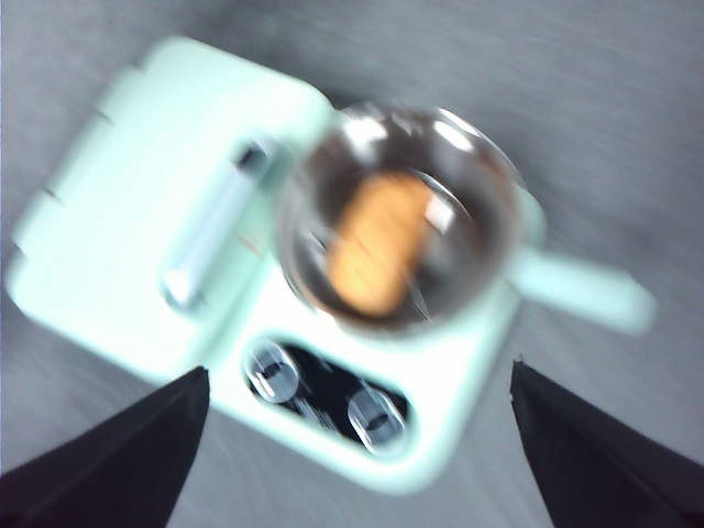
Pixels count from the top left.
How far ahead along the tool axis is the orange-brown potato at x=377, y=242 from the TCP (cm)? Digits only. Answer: 18
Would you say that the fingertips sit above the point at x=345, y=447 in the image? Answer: yes
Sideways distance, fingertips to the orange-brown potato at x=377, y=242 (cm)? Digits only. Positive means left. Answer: -1
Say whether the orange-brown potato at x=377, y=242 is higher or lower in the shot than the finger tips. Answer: higher
